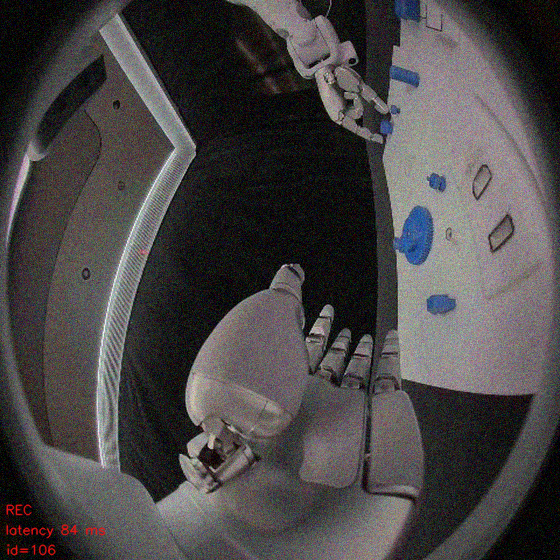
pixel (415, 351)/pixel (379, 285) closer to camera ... pixel (415, 351)
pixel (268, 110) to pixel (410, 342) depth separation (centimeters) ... 68.0
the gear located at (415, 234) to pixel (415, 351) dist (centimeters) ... 9.7
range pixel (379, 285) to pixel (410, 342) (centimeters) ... 16.3
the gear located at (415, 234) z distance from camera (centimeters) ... 12.5
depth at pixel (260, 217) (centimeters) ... 71.1
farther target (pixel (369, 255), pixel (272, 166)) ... pixel (272, 166)
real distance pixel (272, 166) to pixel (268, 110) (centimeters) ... 39.8
